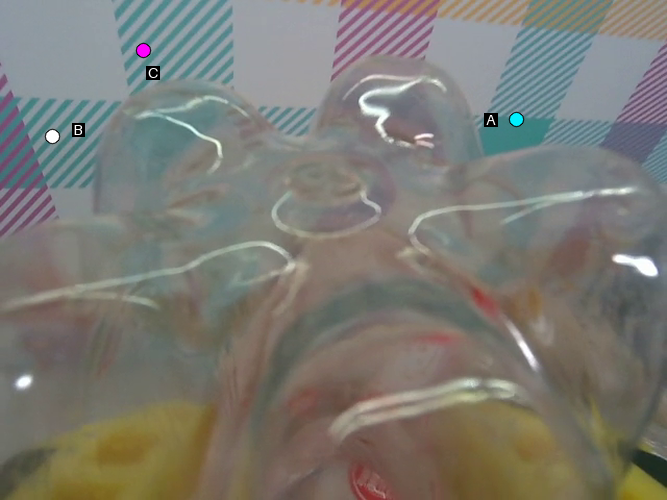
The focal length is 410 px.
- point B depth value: 35.5 cm
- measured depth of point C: 32.6 cm
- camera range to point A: 44.5 cm
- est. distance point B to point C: 11.5 cm
